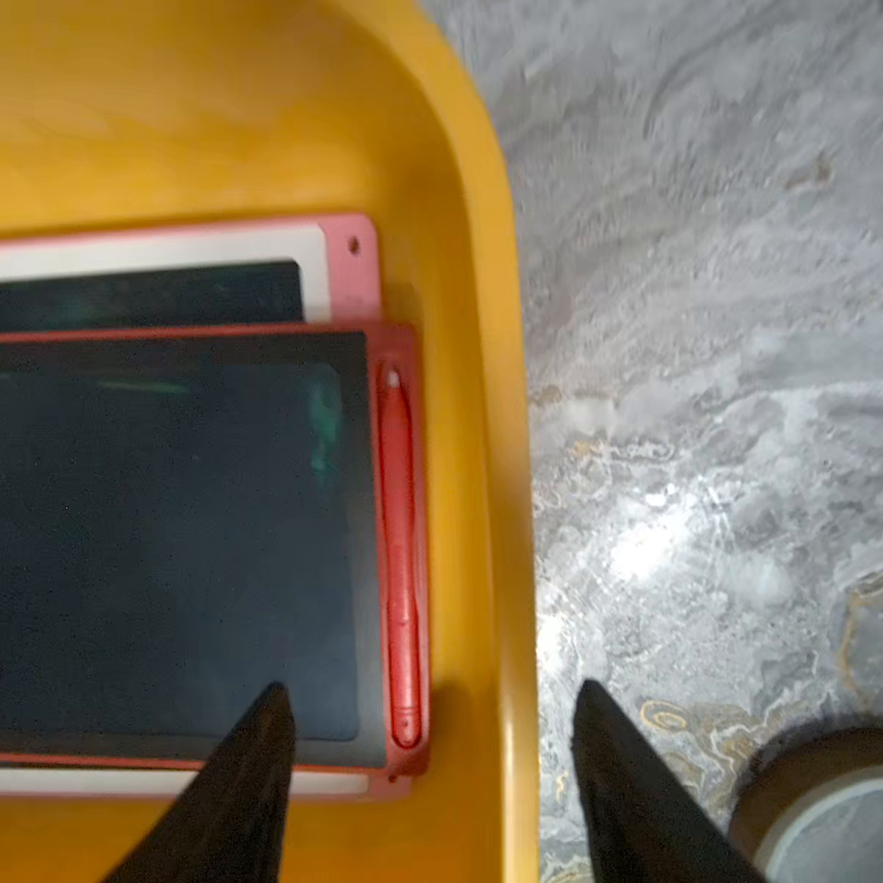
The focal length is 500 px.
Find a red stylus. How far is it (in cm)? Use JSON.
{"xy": [396, 430], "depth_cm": 15.6}
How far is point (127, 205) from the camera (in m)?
0.16
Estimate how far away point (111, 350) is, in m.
0.15
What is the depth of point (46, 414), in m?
0.16
